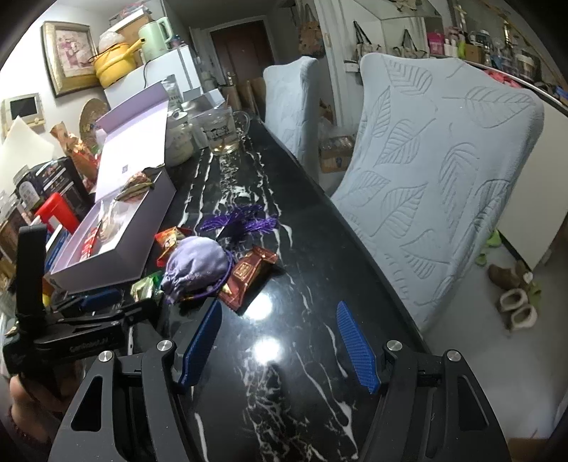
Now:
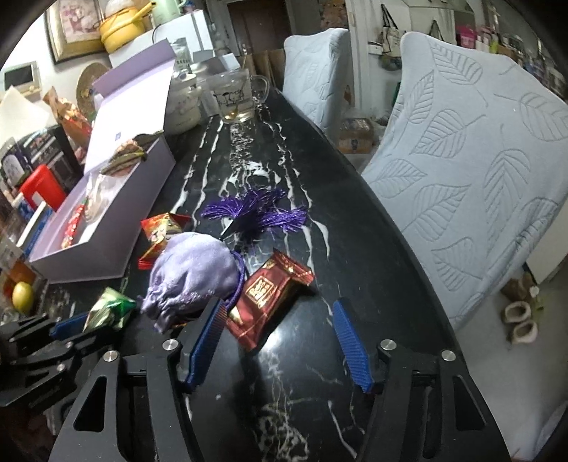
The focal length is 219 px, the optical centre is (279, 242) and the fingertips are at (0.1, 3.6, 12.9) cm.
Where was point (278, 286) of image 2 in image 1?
[254, 265]
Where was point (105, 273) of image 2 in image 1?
[124, 277]
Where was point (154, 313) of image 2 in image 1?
[169, 289]
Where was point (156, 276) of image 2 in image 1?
[171, 264]
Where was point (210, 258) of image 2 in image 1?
[209, 251]
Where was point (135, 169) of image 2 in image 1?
[146, 196]
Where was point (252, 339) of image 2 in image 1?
[238, 302]
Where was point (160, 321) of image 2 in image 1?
[173, 295]
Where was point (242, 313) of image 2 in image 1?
[231, 287]
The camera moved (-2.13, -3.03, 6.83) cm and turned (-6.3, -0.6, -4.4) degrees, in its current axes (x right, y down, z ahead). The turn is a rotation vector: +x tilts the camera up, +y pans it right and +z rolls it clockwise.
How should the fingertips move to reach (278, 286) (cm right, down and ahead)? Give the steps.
Match in image 1: (254, 265)
Lens distortion: small
Without the rotation = (254, 265) rotated by (6.3, 0.6, 4.4) degrees = (256, 239)
Disparity in y = 239 - 286 = -47 px
Pixels from centre = 239 - 242 = -3 px
Depth = (focal length × move down - pixels from centre × move ahead) / disparity = (219 × (-3.03) - (-3) × 6.83) / (-47) = (-663.57 - (-20.49)) / (-47) = -643.08 / (-47) = 13.7 cm
Right of the camera = (x - centre x) × depth / focal length = (278 - 279) × 13.7 / 219 = -0.1 cm
Down from the camera = (y - centre y) × depth / focal length = (286 - 242) × 13.7 / 219 = 2.8 cm
Offset = (right, down, depth) - fingertips = (-0.1, 2.8, 13.7) - (0.1, 3.6, 12.9) = (-0.2, -0.8, 0.8) cm
Is that point where the fingertips would close? maybe
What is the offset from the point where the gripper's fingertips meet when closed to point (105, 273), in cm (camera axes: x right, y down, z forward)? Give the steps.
Match in image 1: (124, 277)
Lens distortion: too large to triangulate
Depth by eye ≈ 18.1 cm
Right of the camera ≈ -19.0 cm
Down from the camera ≈ 3.4 cm
Offset = (right, down, depth) - fingertips = (-19.0, 3.4, 18.1) - (0.1, 3.6, 12.9) = (-19.1, -0.2, 5.2) cm
Is that point where the fingertips would close? no
